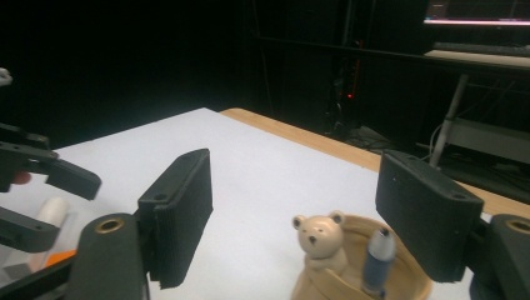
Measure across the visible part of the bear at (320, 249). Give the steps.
Physical size ≈ 3.2 cm
Edges: (318, 215), (322, 269)
Apparent size = √((322 - 318)² + (269 - 215)²) = 54 px
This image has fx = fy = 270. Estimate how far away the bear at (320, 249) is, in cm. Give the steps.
Depth = focal length × physical size / apparent size = 270 × 3.2 / 54 = 16.0 cm
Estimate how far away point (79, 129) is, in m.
0.890
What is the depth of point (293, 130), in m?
0.597
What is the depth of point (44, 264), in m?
0.250
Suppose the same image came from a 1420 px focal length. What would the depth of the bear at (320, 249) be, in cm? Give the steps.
Depth = focal length × physical size / apparent size = 1420 × 3.2 / 54 = 84.1 cm
